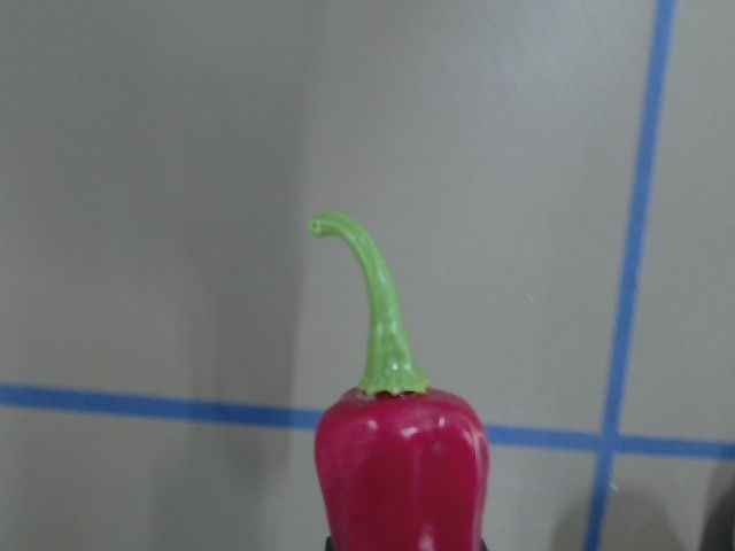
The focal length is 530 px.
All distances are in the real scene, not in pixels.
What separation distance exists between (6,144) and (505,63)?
8.54 inches

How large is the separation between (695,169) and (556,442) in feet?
0.50

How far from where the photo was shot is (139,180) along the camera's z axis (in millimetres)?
226

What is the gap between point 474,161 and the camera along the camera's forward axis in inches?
9.68

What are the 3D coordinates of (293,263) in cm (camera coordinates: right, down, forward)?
(-3.3, -0.6, 23.9)

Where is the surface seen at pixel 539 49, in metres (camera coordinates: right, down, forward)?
(0.079, -0.105, 0.244)

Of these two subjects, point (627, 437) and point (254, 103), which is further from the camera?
point (627, 437)

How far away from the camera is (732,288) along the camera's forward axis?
27.4 cm

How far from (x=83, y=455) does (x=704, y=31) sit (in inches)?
13.80

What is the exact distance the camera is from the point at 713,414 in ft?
0.92

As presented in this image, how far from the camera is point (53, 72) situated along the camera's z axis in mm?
217

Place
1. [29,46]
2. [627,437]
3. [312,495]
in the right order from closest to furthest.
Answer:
[29,46], [312,495], [627,437]

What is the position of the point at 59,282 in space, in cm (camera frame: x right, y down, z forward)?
(-13.1, 0.2, 22.7)

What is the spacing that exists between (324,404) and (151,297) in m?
0.09

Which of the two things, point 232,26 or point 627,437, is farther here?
point 627,437

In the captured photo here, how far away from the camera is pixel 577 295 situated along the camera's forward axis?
0.26m

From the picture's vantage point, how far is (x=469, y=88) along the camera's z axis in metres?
0.24

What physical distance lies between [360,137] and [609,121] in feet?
0.39

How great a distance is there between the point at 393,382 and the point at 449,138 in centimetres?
13.8

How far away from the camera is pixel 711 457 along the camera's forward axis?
282 millimetres

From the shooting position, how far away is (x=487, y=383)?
25.9cm

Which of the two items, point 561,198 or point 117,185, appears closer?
point 117,185

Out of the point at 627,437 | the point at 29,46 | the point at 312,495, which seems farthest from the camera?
the point at 627,437
